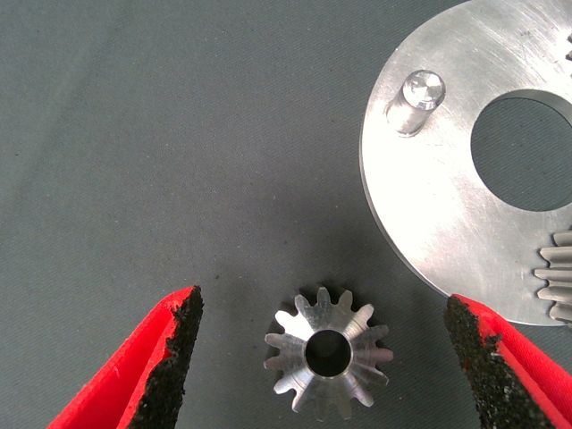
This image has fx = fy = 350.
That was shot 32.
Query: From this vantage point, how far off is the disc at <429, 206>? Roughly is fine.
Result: around 5 inches
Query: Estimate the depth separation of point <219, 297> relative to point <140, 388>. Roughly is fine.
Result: around 3 inches
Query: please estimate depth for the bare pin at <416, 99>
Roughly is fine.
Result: around 5 inches
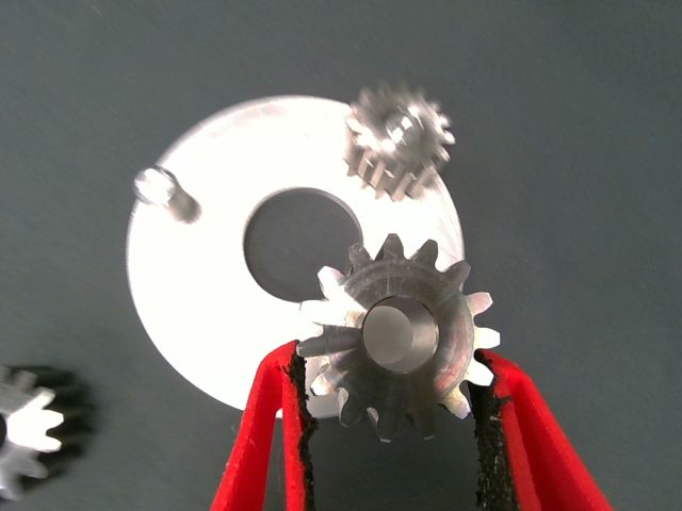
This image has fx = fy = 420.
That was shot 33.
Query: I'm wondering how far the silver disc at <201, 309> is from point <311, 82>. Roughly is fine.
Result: around 5 inches
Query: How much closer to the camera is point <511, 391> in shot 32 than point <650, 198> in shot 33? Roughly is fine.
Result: 5 inches
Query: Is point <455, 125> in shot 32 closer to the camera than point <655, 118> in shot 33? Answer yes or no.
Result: yes
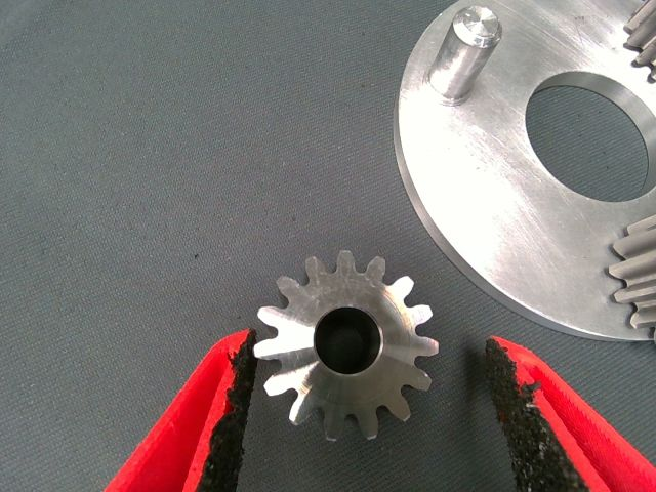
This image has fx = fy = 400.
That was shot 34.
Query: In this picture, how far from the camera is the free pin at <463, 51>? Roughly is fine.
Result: around 4 inches
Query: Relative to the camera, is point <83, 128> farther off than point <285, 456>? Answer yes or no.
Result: yes
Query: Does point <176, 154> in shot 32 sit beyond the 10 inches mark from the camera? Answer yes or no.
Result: no
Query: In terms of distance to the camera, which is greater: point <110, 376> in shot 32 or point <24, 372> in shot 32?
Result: point <24, 372> in shot 32
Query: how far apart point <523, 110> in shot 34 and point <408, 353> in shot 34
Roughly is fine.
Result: around 4 inches
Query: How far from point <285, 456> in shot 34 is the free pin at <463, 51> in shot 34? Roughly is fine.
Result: around 5 inches
